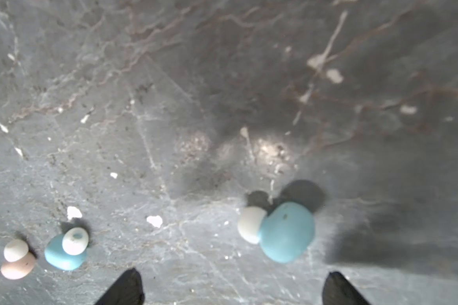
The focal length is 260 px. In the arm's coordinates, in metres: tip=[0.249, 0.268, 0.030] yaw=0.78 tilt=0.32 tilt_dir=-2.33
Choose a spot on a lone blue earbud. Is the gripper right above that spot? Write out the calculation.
Lone blue earbud: at (287, 233)
Going straight down, the gripper lands at: (245, 239)
Error right in the image ≈ 0.017 m
Error up in the image ≈ 0.018 m
Image right, in the arm's axes = (cos(yaw), sin(yaw)) = (cos(0.78), sin(0.78)) = (0.711, 0.703)
Image up, in the arm's axes = (-sin(yaw), cos(yaw)) = (-0.703, 0.711)
Move = error right * image right + error up * image up = 0.017 * (0.711, 0.703) + 0.018 * (-0.703, 0.711) = (-0.001, 0.025) m
Goal = tip + move = (0.249, 0.268) + (-0.001, 0.025) = (0.248, 0.293) m
Distance to move = sqrt((-0.001)^2 + 0.025^2) = 0.025 m
Lined up (within 0.02 m)? 0.025 >= 0.02, so no
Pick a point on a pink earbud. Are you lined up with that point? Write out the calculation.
Pink earbud: at (17, 266)
Going straight down, the gripper lands at: (245, 239)
Error right in the image ≈ -0.144 m
Error up in the image ≈ -0.059 m
Image right, in the arm's axes = (cos(yaw), sin(yaw)) = (cos(0.78), sin(0.78)) = (0.711, 0.703)
Image up, in the arm's axes = (-sin(yaw), cos(yaw)) = (-0.703, 0.711)
Move = error right * image right + error up * image up = -0.144 * (0.711, 0.703) + (-0.059) * (-0.703, 0.711) = (-0.061, -0.143) m
Goal = tip + move = (0.249, 0.268) + (-0.061, -0.143) = (0.188, 0.125) m
Distance to move = sqrt((-0.061)^2 + (-0.143)^2) = 0.155 m
Lined up (within 0.02 m)? 0.155 >= 0.02, so no
